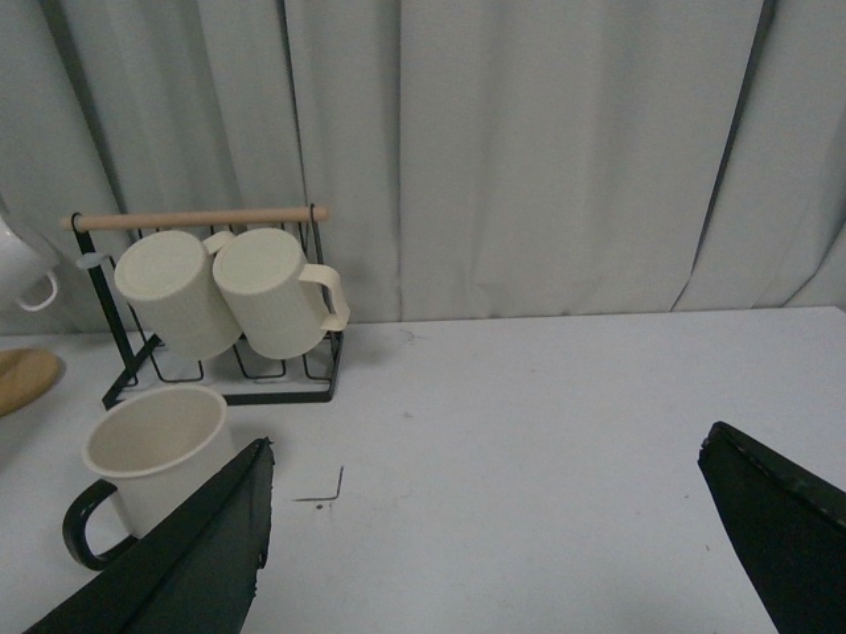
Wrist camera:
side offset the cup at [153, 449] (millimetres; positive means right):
-222
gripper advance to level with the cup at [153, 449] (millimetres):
232
